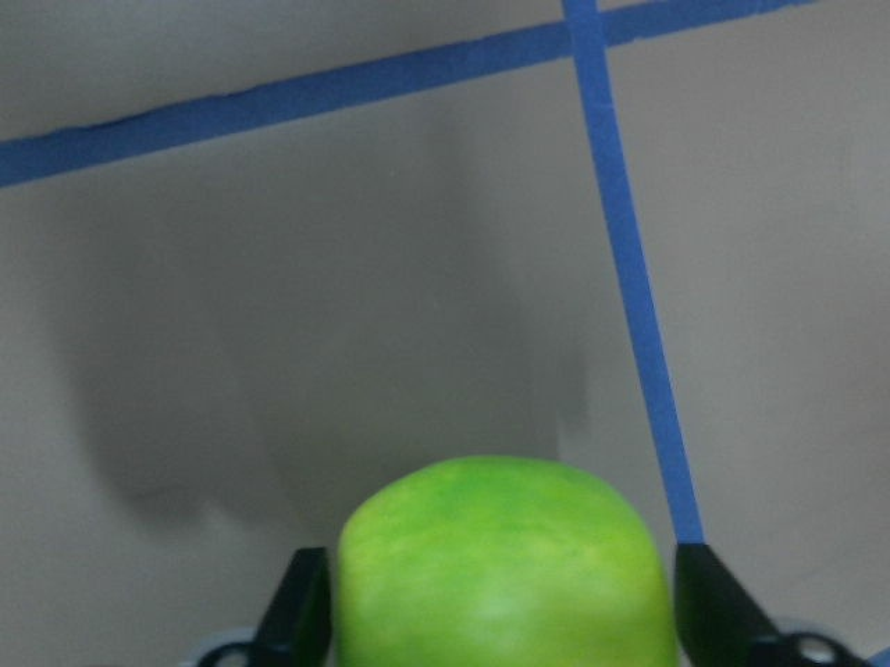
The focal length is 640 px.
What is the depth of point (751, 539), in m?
0.227
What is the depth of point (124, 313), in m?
0.165
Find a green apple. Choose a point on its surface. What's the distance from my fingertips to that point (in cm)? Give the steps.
Where the fingertips would meet: at (498, 567), depth ≈ 16.0 cm
Green apple: at (487, 562), depth ≈ 12.6 cm
Forward = object depth - fingertip depth = 12.6 - 16.0 = -3.4 cm
Right of the fingertips ≈ -0.5 cm
Down from the fingertips ≈ -1.3 cm
Distance = sqrt(forward^2 + right^2 + down^2) = sqrt((-3.4)^2 + (-0.5)^2 + (-1.3)^2) = 3.7 cm
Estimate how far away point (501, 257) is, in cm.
18.9
